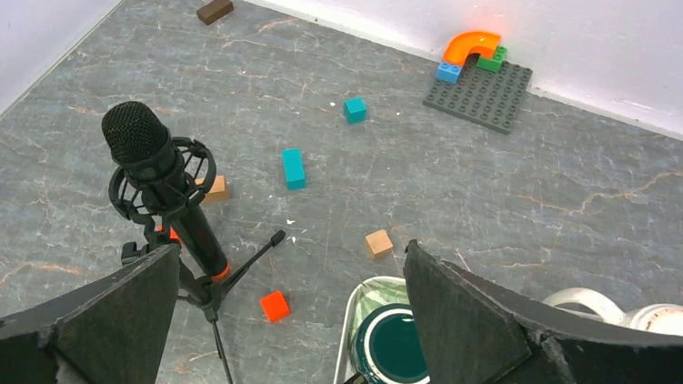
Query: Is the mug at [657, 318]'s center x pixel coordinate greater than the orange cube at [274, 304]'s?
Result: Yes
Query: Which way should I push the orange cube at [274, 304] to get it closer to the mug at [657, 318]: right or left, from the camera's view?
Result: Right
